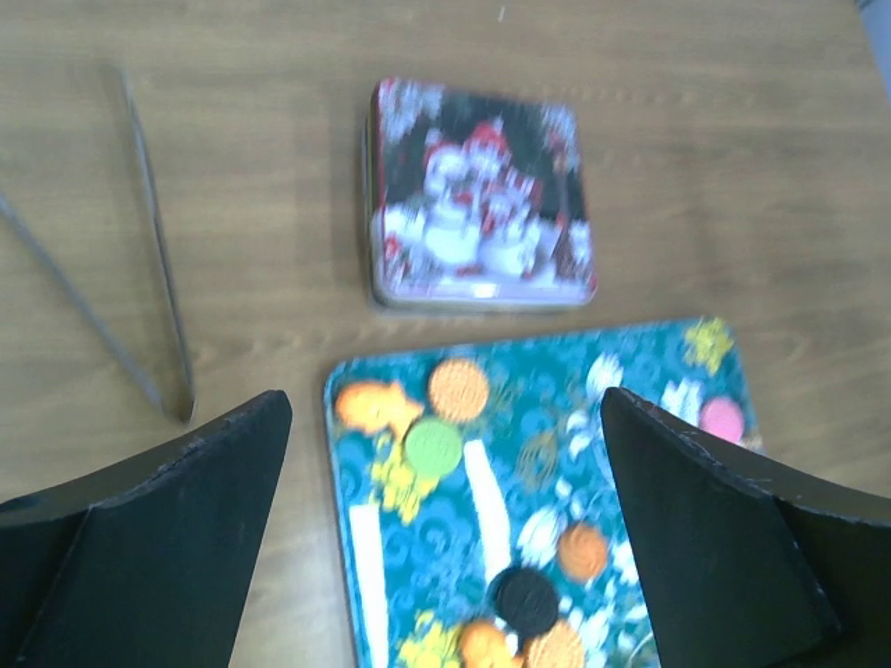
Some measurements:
In image coordinates, must the black cookie seen at (526, 604) move up or down to reach the orange cookie seen at (460, 386)? Answer: up
Please say whether the black cookie seen at (526, 604) is too wide for gripper fingers that open to 0.03 m. Reply YES or NO. Answer: YES
Does the orange cookie seen at (460, 386) have a width smaller than 0.02 m? Reply YES or NO. Answer: NO
